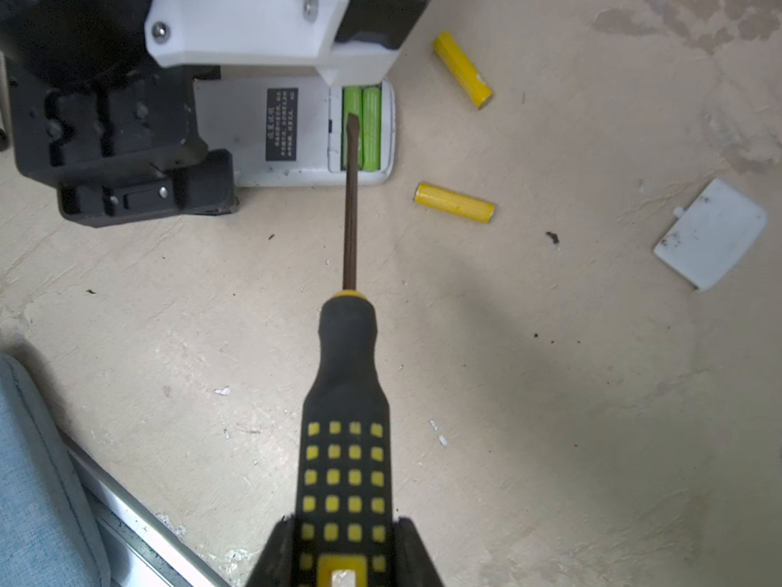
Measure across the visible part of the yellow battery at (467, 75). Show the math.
Actual size: about 4.4 cm
Opposite edges: (438, 37), (488, 103)
Size in the image = sqrt((488 - 438)^2 + (103 - 37)^2) = 83 px
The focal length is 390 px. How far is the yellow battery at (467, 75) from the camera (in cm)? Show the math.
Distance from the camera = focal length * actual size / size in the image = 390 * 4.4 / 83 = 20.7 cm
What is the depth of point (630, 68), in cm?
21.0
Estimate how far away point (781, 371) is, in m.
0.203
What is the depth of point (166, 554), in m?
0.232
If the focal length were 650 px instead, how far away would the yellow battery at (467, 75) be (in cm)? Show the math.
Distance from the camera = focal length * actual size / size in the image = 650 * 4.4 / 83 = 34.5 cm
